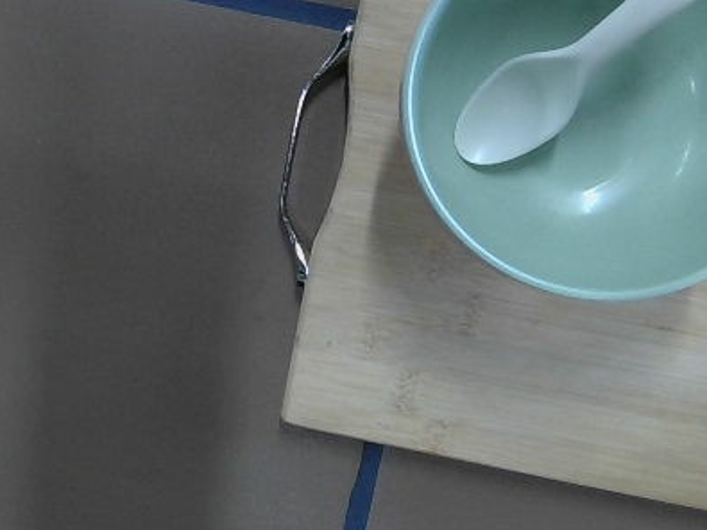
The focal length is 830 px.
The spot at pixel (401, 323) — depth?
Maybe 36.2 cm.
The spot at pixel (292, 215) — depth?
Maybe 36.7 cm.
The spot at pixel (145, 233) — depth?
Maybe 36.6 cm.
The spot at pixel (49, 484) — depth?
Maybe 37.0 cm.
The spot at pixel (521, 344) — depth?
Maybe 36.5 cm.
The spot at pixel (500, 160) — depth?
Maybe 33.3 cm.
